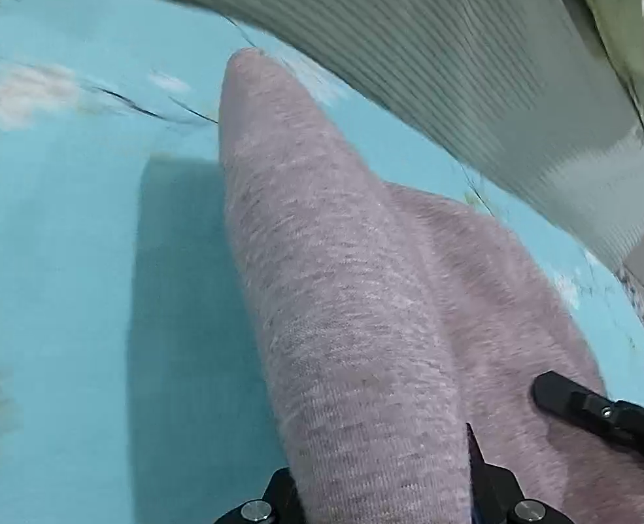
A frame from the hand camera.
Q1. Please give distance of point (176, 435) from point (202, 27). Report lengths in m.
A1. Point (176, 435) and point (202, 27) sit about 0.283m from each other.

Q2. How far away does point (176, 435) sit from the point where this was shot? Report lengths in m.
A2. Looking through the camera, point (176, 435) is about 0.150m away.

Q3. how far is it the striped grey-green pillow at (401, 21) to the small pinkish-mauve knit garment at (349, 309)
Report lengths in m.
A3. The distance of the striped grey-green pillow at (401, 21) from the small pinkish-mauve knit garment at (349, 309) is about 0.327m.

Q4. Please report the distance between the lens and the striped grey-green pillow at (401, 21). Report lengths in m.
A4. The image puts the striped grey-green pillow at (401, 21) at a depth of 0.318m.

Q5. The small pinkish-mauve knit garment at (349, 309) is how far from the camera? Report lengths in m.
A5. In camera coordinates, the small pinkish-mauve knit garment at (349, 309) has a depth of 0.096m.

Q6. between point (366, 511) and point (209, 443) which is further from camera
A6. From the camera's viewpoint, the farther of point (366, 511) and point (209, 443) is point (209, 443).

Q7. So how far away from us is point (131, 38) in this picture? Report lengths in m.
A7. Relative to the camera, point (131, 38) sits at a depth of 0.228m.

Q8. Need to know the nearer one: point (166, 405) or point (81, 486).
A8. Between point (166, 405) and point (81, 486), the lens is nearest to point (81, 486).

